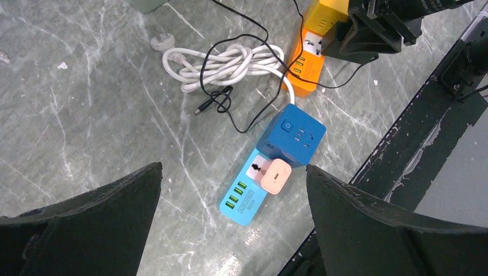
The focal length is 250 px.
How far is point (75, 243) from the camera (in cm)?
7.3
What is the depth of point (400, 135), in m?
0.437
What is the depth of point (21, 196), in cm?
31.7
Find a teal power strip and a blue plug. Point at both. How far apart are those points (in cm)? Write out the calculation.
Teal power strip: pixel (244, 196), depth: about 34.2 cm
Blue plug: pixel (289, 142), depth: about 29.9 cm
Offset in the image plane: about 9.2 cm
Depth offset = 34.2 - 29.9 = 4.3 cm
Distance = sqrt(offset in the image plane^2 + depth offset^2) = sqrt(9.2^2 + 4.3^2) = 10.2 cm
